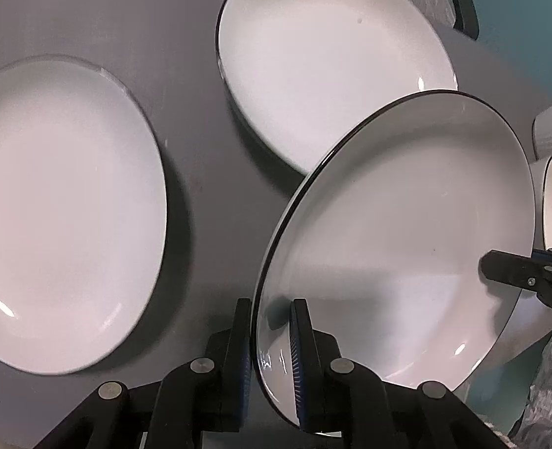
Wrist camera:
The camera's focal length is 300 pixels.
Quick one: depth of the grey worktop at column 183, row 59?
0.159 metres
I'm trying to figure out how much farther back the spot at column 381, row 231 is than the spot at column 228, row 363. Any idea?
0.053 metres
What distance separates the lifted plate at column 395, row 242 from the camera?
0.135 metres
From the camera, how far is the spot at column 183, row 32?
0.157 metres
The spot at column 459, row 144 and the spot at column 186, row 385: which one is nearer to the camera?
The spot at column 186, row 385
which of the spot at column 383, row 232 and the spot at column 497, row 415 does the camera see from farther away
The spot at column 497, row 415
Give an estimate of the distance between the lifted plate at column 395, row 242 and the spot at column 383, row 232.
0.010 metres
